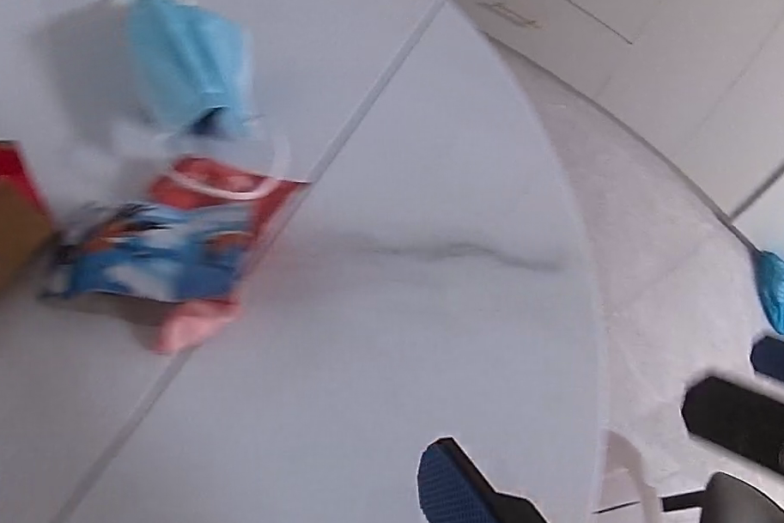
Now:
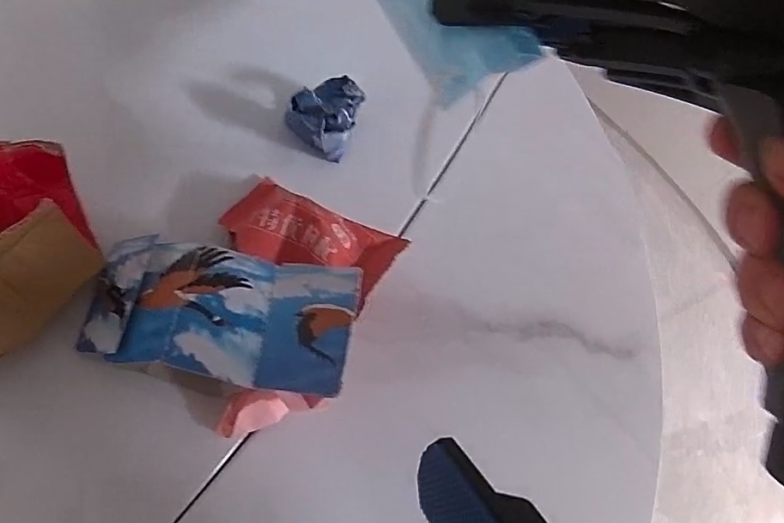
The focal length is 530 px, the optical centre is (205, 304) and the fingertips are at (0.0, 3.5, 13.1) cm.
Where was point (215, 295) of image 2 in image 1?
[139, 236]
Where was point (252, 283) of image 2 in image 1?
[169, 225]
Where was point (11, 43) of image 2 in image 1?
out of view
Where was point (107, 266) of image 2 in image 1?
[61, 231]
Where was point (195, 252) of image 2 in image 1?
[123, 208]
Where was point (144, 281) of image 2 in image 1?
[87, 235]
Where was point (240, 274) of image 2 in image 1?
[159, 220]
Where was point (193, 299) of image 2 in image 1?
[122, 241]
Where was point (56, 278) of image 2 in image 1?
[17, 240]
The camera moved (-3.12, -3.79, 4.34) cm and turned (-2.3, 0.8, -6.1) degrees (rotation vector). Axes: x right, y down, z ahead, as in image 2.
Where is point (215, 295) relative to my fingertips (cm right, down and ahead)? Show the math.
Match in image 1: (139, 236)
Lens distortion: small
Corrected for the turn = (139, 236) rotated by (2.3, -0.8, 6.1) degrees = (140, 207)
Shift in y = 207 − 295 = -88 px
Pixels from centre = 207 − 304 = -97 px
Depth = (focal length × move down − pixels from centre × move ahead) ÷ shift = (530 × (-3.79) − (-97) × 4.34) ÷ (-88) = (-2008.7 − (-420.98)) ÷ (-88) = -1587.72 ÷ (-88) = 18.0 cm
Right of the camera = (x − centre x) × depth ÷ focal length = (215 − 205) × 18.0 ÷ 530 = 0.3 cm
Down from the camera = (y − centre y) × depth ÷ focal length = (295 − 304) × 18.0 ÷ 530 = -0.3 cm
From the fingertips = (right, down, depth) − fingertips = (0.3, -0.3, 18.0) − (0.0, 3.5, 13.1) = (0.3, -3.8, 4.9) cm
Between the fingers? no
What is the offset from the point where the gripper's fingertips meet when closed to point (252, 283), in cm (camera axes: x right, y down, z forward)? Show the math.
Match in image 1: (169, 225)
Lens distortion: small
Corrected for the turn = (169, 225) rotated by (2.3, -0.8, 6.1) degrees = (171, 199)
Shift in y = 199 − 283 = -84 px
Pixels from centre = 199 − 304 = -105 px
Depth = (focal length × move down − pixels from centre × move ahead) ÷ shift = (530 × (-3.79) − (-105) × 4.34) ÷ (-84) = (-2008.7 − (-455.7)) ÷ (-84) = -1553 ÷ (-84) = 18.5 cm
Right of the camera = (x − centre x) × depth ÷ focal length = (252 − 205) × 18.5 ÷ 530 = 1.6 cm
Down from the camera = (y − centre y) × depth ÷ focal length = (283 − 304) × 18.5 ÷ 530 = -0.7 cm
From the fingertips = (right, down, depth) − fingertips = (1.6, -0.7, 18.5) − (0.0, 3.5, 13.1) = (1.6, -4.2, 5.4) cm
Between the fingers? no
